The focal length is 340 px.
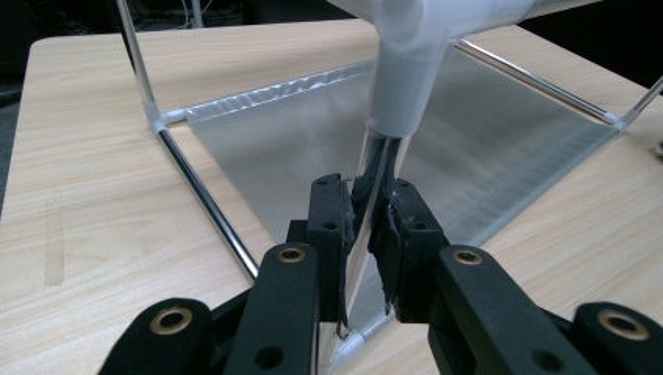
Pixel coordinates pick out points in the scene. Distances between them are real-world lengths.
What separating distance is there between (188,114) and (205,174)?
3.62 inches

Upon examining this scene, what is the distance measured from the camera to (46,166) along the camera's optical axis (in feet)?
0.90

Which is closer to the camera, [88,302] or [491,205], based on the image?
[88,302]

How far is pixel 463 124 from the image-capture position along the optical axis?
0.40 meters

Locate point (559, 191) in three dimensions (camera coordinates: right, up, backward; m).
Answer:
(0.224, -0.004, -0.332)

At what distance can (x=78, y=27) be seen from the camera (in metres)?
1.62

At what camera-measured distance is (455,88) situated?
1.521 feet

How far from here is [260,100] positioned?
38.0 cm

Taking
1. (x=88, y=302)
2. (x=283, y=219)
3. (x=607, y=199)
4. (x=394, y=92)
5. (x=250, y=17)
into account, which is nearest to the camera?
(x=394, y=92)

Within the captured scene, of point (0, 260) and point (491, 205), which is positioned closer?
point (0, 260)

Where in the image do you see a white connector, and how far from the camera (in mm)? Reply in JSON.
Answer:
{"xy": [407, 71], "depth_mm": 72}

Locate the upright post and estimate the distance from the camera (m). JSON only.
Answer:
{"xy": [383, 152], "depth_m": 0.086}

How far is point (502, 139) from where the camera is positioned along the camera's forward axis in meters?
0.39

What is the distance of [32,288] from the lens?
0.20m

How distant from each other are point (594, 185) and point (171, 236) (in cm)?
40.3

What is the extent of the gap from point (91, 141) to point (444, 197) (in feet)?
1.05

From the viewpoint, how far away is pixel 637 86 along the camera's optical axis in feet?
1.80

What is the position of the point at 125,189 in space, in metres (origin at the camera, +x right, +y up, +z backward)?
(-0.163, -0.002, -0.268)
